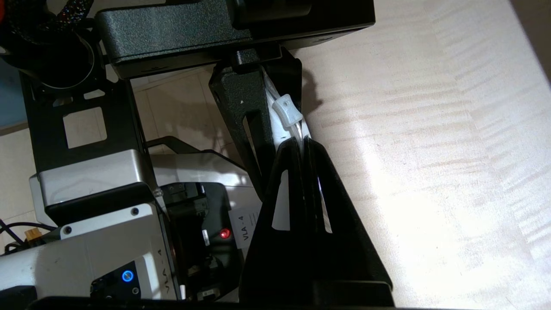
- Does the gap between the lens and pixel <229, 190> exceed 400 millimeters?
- Yes
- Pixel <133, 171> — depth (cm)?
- 43 centimeters
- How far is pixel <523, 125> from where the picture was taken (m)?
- 0.25 meters
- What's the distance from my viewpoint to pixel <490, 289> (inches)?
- 9 inches
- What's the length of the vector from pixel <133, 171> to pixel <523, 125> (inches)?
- 19 inches
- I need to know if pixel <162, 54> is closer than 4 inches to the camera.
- No
